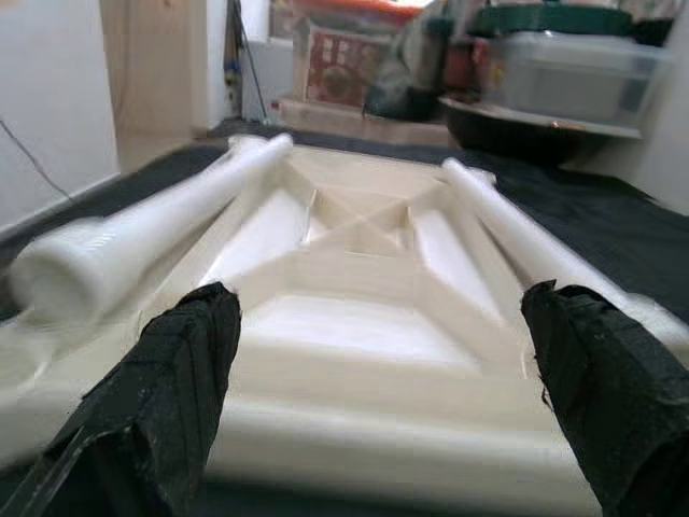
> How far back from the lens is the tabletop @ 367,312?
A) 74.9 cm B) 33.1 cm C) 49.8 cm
B)
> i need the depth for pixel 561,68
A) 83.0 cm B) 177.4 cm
A)
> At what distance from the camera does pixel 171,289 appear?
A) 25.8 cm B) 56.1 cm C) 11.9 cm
A)
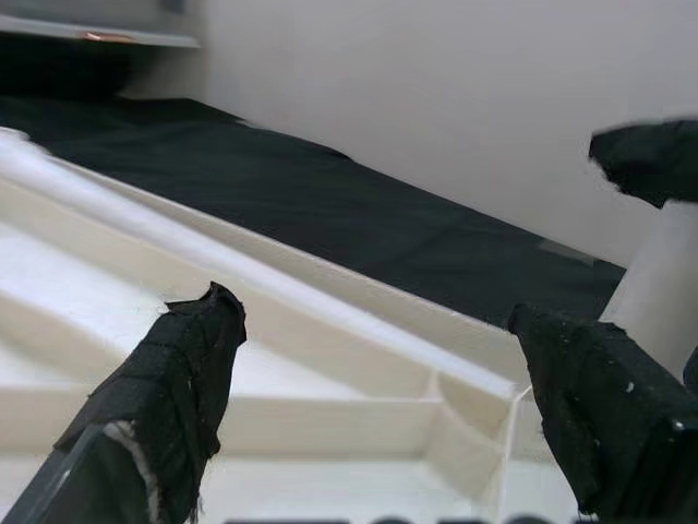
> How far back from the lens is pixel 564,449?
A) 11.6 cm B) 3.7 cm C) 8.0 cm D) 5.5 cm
C)
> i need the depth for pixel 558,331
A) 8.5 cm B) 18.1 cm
A)
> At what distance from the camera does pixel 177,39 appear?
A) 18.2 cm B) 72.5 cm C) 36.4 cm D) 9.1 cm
B)
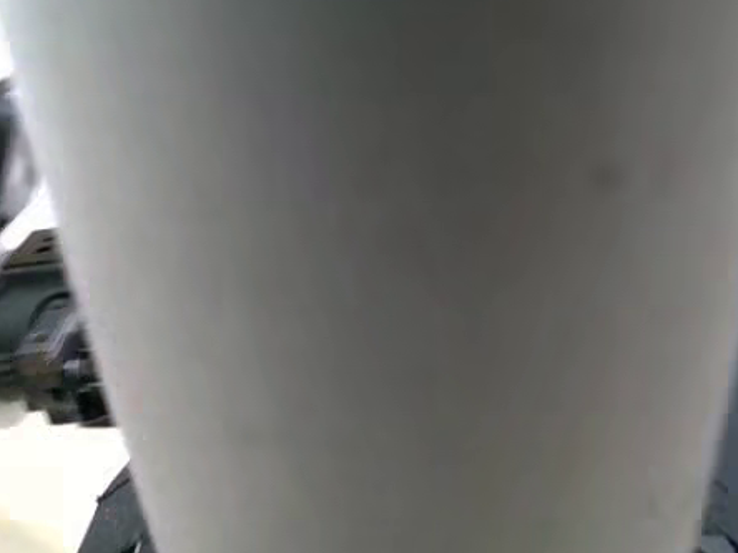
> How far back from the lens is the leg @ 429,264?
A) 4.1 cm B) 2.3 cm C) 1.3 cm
A)
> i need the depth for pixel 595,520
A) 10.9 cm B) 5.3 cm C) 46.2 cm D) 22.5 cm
B)
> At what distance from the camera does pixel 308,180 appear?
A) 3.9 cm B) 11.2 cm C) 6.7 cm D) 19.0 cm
A)
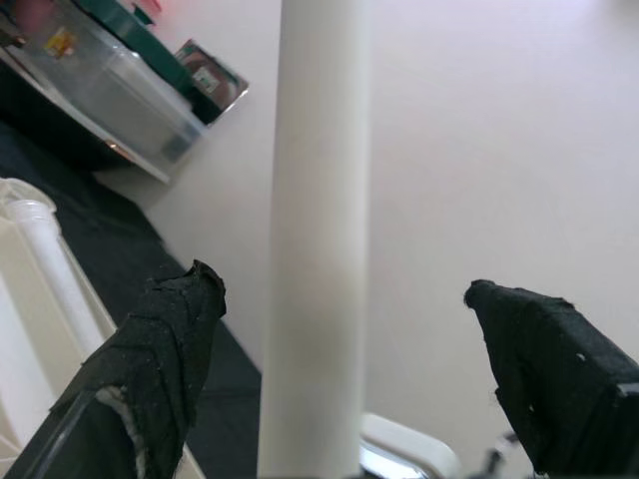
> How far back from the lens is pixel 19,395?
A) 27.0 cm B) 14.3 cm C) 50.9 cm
A)
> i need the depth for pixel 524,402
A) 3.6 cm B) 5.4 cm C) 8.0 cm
C)
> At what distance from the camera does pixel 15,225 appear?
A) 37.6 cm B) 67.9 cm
A)
